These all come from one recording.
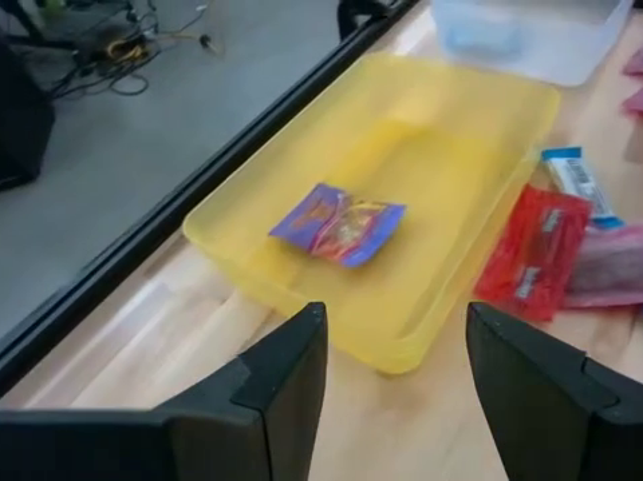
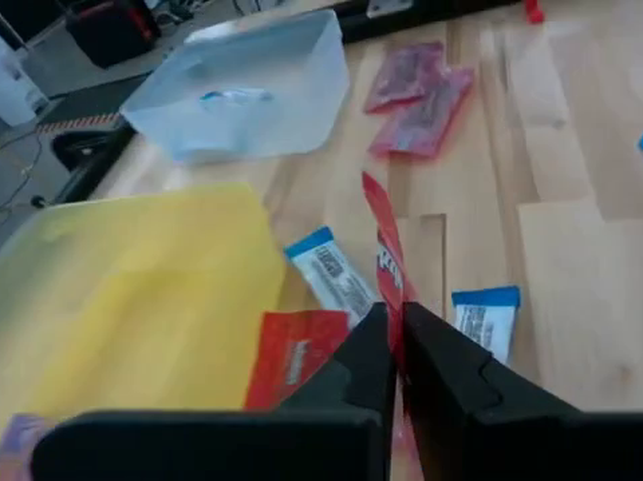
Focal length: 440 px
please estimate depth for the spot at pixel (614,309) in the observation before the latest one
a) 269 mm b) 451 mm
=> a
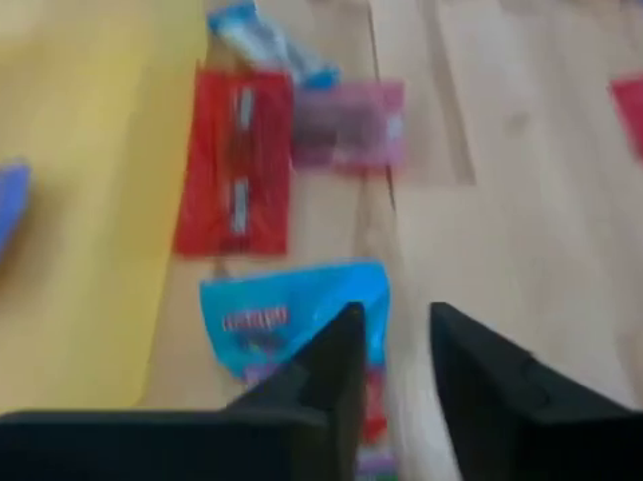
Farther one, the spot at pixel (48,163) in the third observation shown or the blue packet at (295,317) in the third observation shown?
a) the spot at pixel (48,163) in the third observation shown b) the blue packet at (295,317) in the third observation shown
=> a
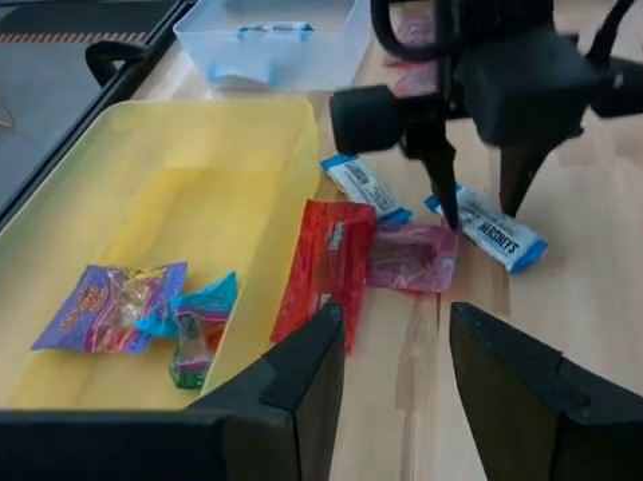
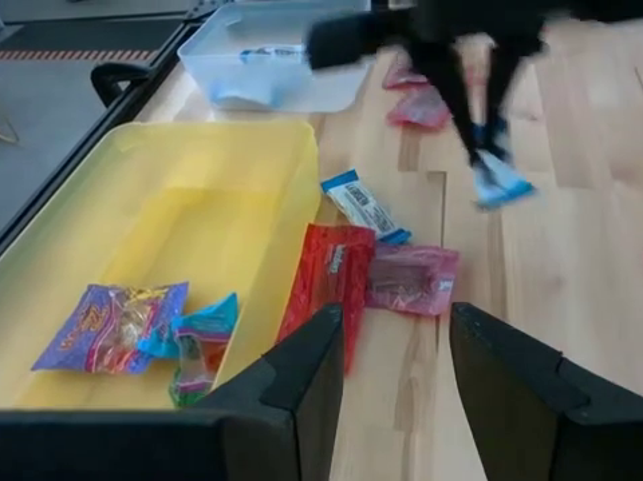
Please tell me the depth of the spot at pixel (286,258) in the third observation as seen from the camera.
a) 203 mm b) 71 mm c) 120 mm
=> a
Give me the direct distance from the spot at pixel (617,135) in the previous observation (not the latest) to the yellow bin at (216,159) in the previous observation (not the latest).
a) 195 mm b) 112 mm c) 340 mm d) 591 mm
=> c
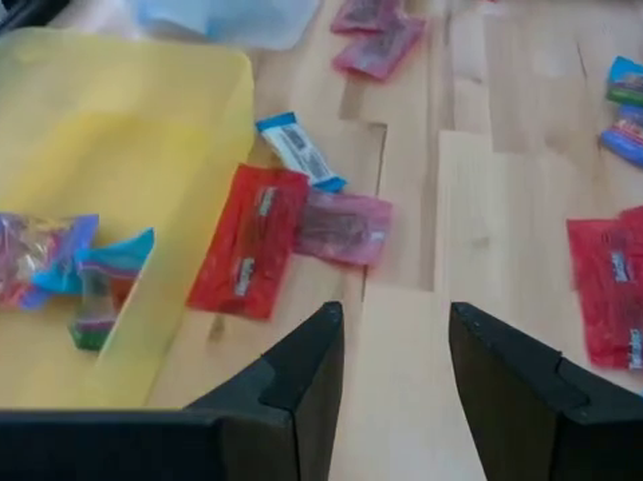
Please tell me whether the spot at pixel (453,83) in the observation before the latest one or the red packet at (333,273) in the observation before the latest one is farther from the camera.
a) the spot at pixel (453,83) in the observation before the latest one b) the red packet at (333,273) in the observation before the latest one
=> b
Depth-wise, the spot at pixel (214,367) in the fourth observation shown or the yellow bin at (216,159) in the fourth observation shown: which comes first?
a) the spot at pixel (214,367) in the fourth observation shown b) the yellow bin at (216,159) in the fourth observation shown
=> a
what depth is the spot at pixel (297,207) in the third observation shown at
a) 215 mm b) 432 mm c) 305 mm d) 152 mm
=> a
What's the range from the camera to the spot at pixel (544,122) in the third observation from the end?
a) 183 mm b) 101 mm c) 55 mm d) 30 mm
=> a
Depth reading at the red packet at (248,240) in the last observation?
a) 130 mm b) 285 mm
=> b
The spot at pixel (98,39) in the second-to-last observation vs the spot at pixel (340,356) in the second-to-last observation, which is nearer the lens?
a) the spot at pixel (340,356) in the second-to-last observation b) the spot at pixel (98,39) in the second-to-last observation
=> a
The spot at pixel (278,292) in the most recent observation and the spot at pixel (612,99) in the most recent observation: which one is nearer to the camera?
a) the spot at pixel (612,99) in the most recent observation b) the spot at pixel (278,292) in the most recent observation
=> b
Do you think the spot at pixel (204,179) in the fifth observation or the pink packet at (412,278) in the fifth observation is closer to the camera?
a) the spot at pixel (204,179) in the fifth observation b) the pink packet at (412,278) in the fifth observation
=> b
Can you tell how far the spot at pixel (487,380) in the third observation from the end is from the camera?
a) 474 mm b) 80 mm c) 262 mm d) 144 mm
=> b
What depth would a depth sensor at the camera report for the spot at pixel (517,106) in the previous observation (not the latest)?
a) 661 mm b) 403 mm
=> b
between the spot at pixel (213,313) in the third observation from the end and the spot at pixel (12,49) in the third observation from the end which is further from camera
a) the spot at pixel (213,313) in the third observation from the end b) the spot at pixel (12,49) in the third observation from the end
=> b
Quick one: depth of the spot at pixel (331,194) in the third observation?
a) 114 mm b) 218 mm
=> b
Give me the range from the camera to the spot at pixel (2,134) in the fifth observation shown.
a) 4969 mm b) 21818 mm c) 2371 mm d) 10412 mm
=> c
